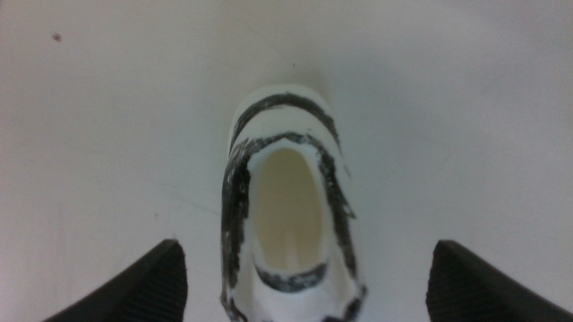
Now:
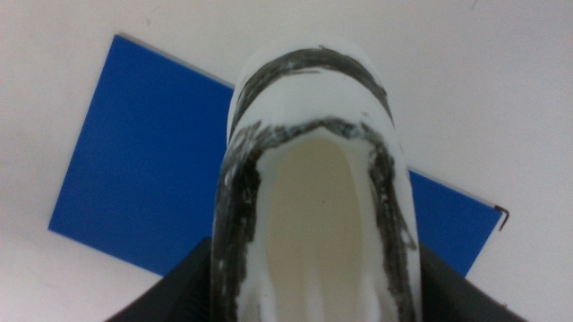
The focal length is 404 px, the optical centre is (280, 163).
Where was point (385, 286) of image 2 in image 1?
moved
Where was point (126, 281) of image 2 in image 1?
out of view
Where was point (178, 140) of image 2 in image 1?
out of view
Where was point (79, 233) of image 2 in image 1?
out of view
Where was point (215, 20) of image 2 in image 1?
out of view
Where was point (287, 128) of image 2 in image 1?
moved
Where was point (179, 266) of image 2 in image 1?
on the gripper
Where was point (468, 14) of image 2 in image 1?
out of view
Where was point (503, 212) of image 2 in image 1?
out of view
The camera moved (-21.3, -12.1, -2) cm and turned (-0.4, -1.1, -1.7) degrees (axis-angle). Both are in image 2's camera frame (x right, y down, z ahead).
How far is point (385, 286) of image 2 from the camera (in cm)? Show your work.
Same point in image 1: it moved, so can't triangulate
Estimated depth ≈ 9.3 cm
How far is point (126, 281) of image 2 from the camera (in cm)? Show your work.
Same point in image 1: out of view, so can't triangulate
Estimated depth ≈ 19.7 cm
